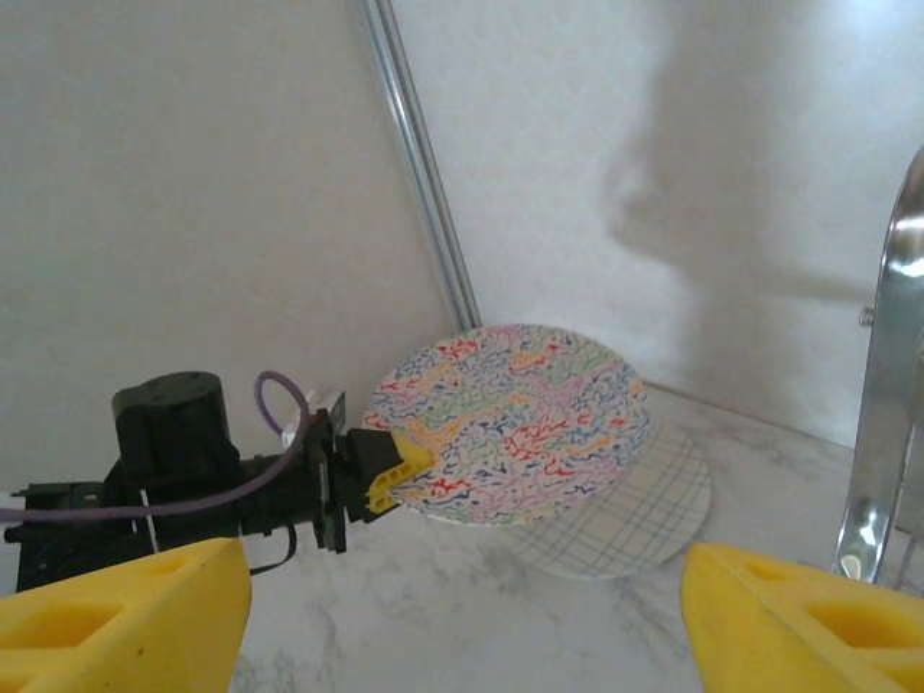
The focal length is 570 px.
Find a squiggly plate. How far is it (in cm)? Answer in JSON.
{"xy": [506, 420], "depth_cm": 50.2}
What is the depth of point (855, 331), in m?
0.536
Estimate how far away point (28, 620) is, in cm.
6.7
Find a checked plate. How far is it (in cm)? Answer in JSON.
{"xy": [627, 527], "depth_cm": 58.6}
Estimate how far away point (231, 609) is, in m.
0.088
